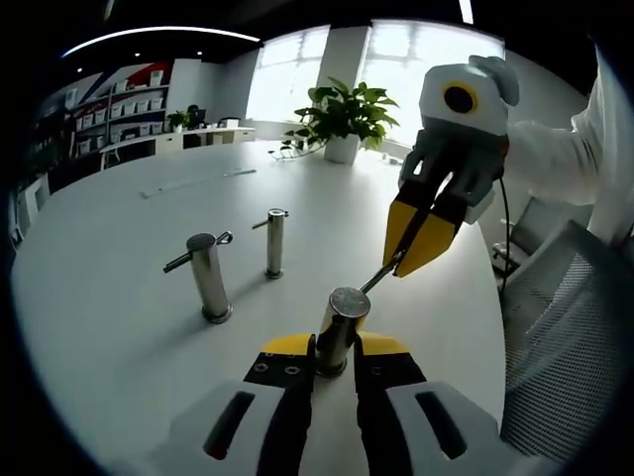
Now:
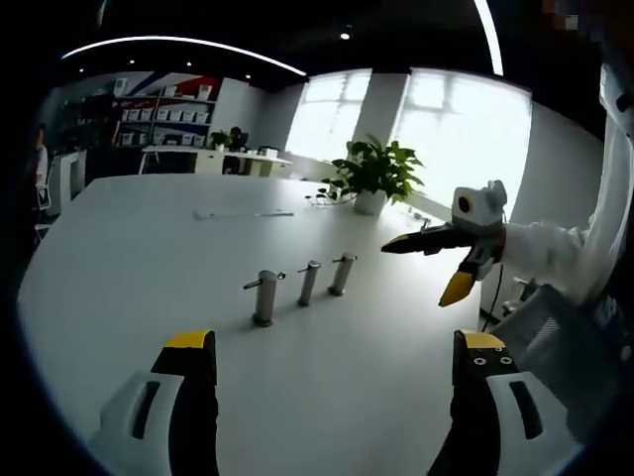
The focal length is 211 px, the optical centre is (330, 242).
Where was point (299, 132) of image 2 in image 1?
[258, 97]
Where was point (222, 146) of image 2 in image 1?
[180, 126]
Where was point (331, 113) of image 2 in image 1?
[290, 74]
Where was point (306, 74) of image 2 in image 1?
[260, 40]
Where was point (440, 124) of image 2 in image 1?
[406, 71]
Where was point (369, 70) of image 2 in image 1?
[327, 27]
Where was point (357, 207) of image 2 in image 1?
[327, 156]
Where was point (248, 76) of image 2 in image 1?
[199, 53]
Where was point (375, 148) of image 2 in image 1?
[341, 91]
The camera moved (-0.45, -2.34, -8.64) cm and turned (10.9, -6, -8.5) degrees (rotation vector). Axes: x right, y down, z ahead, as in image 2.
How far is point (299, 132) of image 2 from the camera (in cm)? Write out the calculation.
Same point in image 1: (258, 97)
Lens distortion: too large to triangulate
Estimated depth ≈ 386.5 cm
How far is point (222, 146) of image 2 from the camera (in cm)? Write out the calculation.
Same point in image 1: (180, 126)
Lens distortion: too large to triangulate
Estimated depth ≈ 272.8 cm
